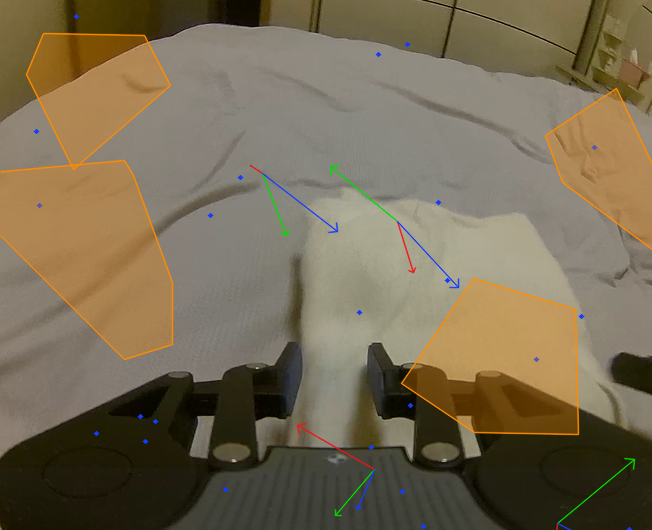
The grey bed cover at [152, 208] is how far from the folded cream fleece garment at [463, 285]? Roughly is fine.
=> roughly 29 cm
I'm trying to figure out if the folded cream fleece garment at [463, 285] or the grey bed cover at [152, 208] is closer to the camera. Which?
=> the folded cream fleece garment
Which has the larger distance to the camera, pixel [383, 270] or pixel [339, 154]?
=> pixel [339, 154]
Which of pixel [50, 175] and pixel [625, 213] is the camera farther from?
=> pixel [625, 213]
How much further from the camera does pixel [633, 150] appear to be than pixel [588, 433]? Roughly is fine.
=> roughly 50 cm
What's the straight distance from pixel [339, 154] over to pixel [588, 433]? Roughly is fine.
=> roughly 41 cm
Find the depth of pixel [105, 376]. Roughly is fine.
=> roughly 20 cm
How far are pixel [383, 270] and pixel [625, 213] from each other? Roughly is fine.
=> roughly 54 cm
